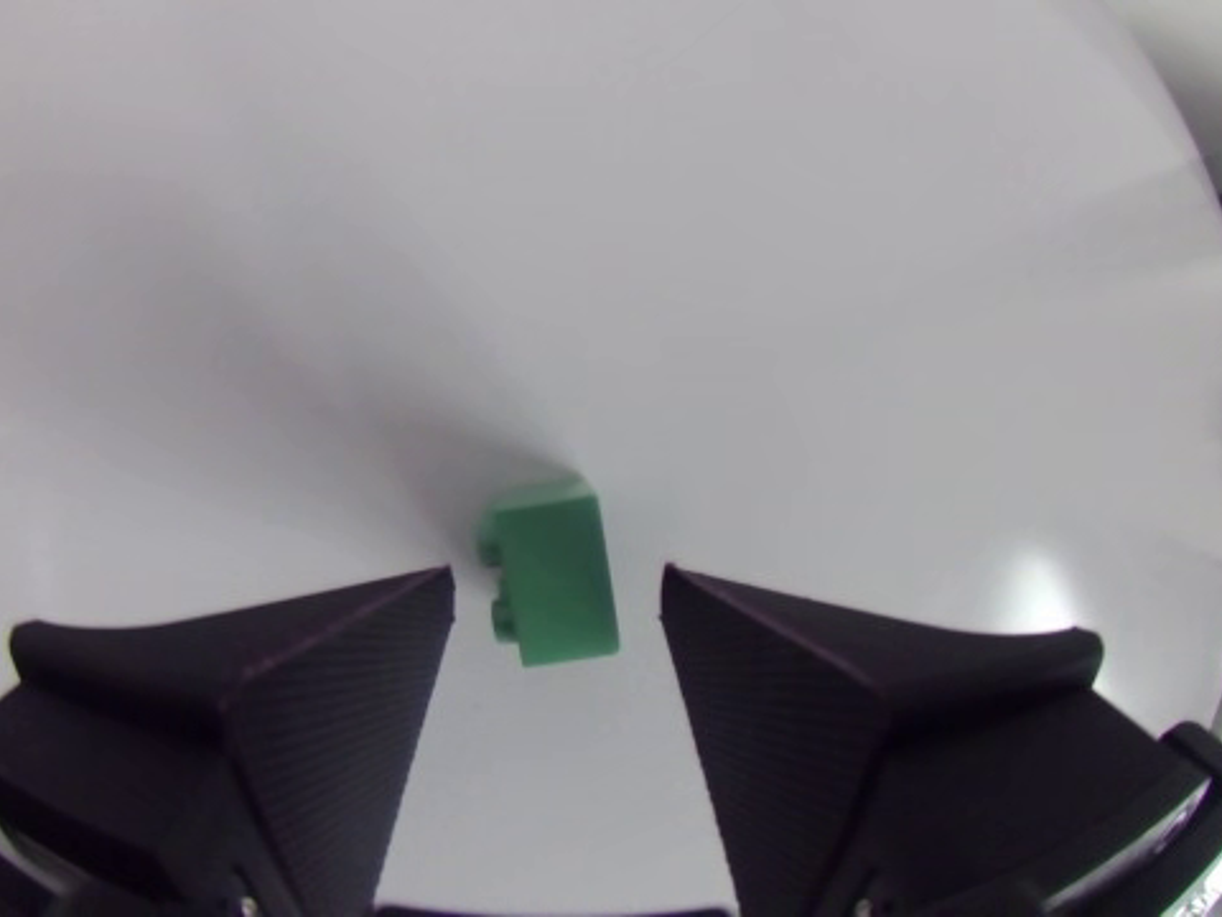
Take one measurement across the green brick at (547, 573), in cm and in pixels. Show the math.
True span ~ 2.1 cm
Opposite edges: (496, 581), (607, 564)
Span in pixels = sqrt((607 - 496)**2 + (581 - 564)**2) = 112 px
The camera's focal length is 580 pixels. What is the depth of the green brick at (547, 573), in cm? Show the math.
Distance from the camera = focal length * true span / span in pixels = 580 * 2.1 / 112 = 10.9 cm
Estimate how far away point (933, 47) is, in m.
0.135
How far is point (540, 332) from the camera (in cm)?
13.4
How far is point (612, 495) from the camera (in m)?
0.135
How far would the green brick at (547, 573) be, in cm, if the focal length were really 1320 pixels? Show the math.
Distance from the camera = focal length * true span / span in pixels = 1320 * 2.1 / 112 = 24.8 cm
